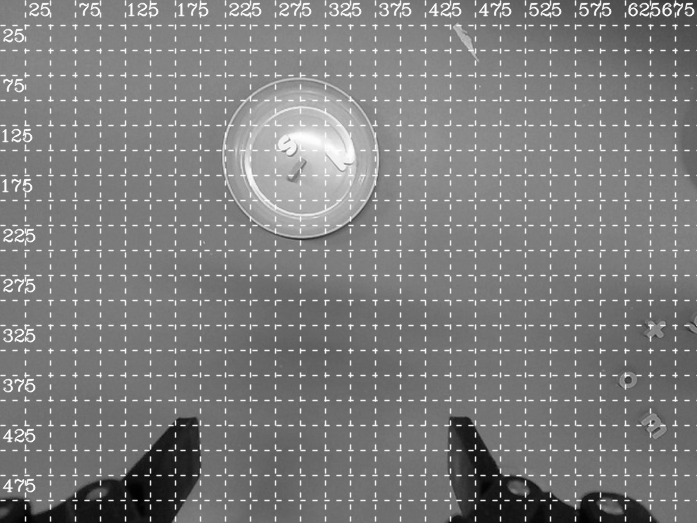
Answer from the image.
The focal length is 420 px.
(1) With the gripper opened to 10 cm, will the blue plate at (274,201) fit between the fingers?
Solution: Nope.
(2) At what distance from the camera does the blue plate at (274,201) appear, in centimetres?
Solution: 55.5 cm.
